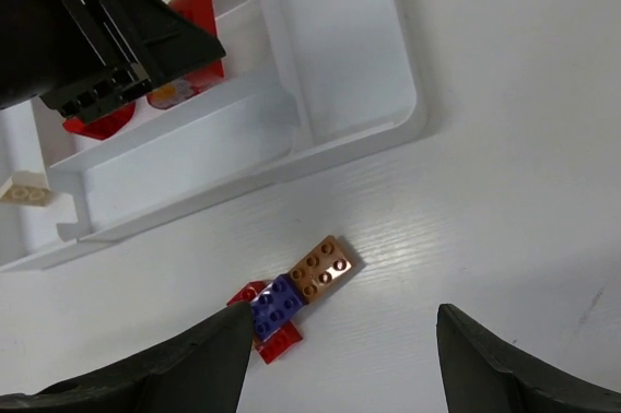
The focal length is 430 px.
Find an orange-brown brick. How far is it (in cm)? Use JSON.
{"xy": [326, 264], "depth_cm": 32.9}
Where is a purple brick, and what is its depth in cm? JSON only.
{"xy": [278, 303], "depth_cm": 33.4}
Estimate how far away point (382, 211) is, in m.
0.334
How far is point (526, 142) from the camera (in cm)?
29.8
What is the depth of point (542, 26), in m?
0.293
